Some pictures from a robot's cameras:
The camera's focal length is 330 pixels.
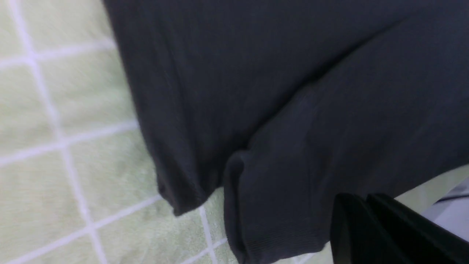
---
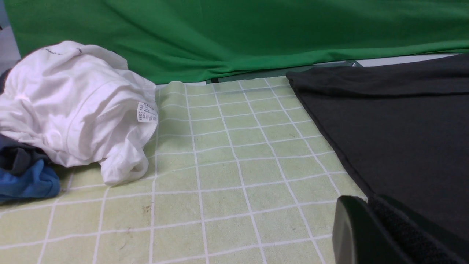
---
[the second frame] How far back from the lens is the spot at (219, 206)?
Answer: 335 millimeters
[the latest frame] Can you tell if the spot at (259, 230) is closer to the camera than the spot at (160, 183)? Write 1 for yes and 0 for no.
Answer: 1
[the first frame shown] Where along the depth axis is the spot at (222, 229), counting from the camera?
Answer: 183 millimeters
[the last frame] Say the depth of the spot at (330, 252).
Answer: 286 millimeters
